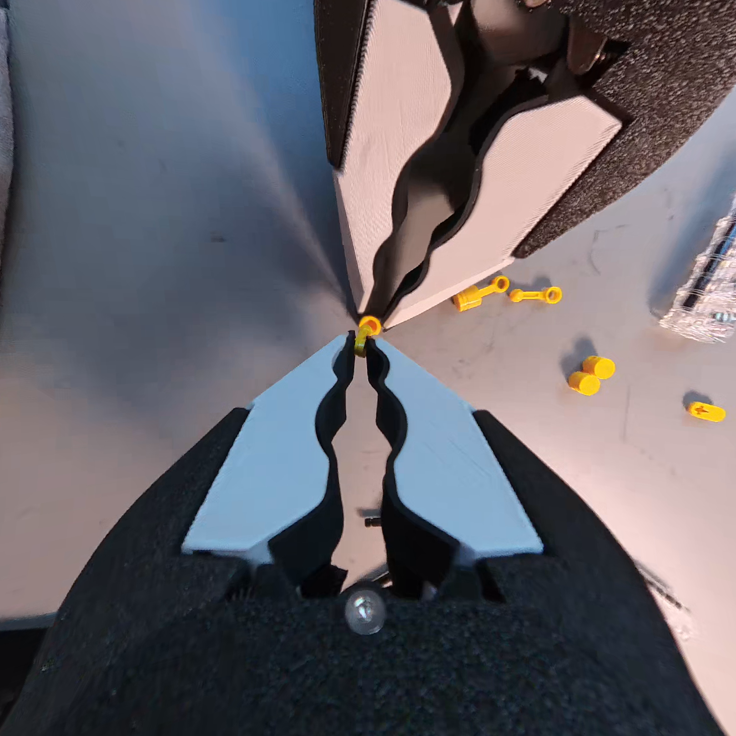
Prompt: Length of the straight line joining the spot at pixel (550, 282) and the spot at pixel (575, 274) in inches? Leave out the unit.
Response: 0.5

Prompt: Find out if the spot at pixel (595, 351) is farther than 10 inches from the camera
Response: no

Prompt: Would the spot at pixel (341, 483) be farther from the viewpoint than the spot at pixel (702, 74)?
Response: yes

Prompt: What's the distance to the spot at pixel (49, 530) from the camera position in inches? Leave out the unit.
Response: 7.3

